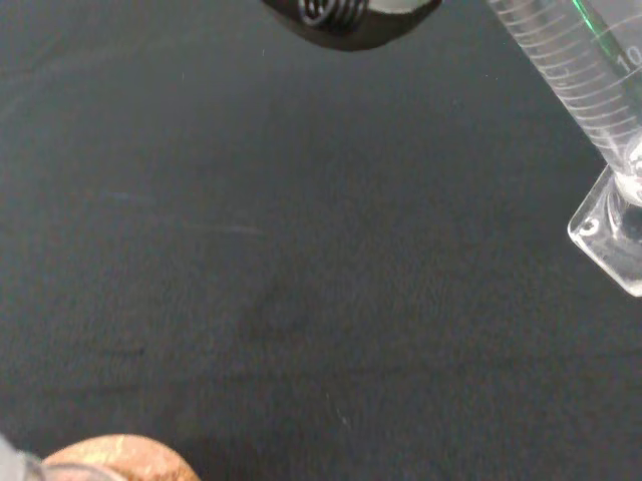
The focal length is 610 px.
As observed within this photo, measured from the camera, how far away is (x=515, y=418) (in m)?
0.204

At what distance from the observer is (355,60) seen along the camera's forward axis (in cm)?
42.8

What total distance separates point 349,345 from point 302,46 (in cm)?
29.3

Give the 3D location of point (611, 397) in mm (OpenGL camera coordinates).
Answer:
(94, -51, -202)

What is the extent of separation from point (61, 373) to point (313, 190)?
14.9cm

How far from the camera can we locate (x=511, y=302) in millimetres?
240

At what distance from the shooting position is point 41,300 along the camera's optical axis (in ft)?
1.014

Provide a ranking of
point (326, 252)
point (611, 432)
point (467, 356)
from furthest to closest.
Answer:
point (326, 252) > point (467, 356) > point (611, 432)

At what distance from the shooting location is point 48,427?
0.248 m

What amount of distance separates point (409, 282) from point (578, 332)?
0.068 m

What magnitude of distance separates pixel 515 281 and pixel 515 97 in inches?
5.61

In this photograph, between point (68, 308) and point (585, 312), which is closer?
point (585, 312)

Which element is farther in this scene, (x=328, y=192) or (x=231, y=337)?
(x=328, y=192)

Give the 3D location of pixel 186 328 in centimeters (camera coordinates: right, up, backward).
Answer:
(-6.1, -3.8, -27.1)

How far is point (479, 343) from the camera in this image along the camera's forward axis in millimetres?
229

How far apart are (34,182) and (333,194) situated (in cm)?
20.9

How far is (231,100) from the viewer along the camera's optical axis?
1.395 feet

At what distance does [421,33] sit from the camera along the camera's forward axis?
0.436 metres

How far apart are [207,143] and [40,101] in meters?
0.196

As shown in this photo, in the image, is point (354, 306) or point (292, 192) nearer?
point (354, 306)

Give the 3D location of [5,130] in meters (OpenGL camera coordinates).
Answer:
(-0.243, 0.085, -0.472)

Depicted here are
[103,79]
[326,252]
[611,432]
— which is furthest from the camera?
[103,79]

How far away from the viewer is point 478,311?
241 millimetres
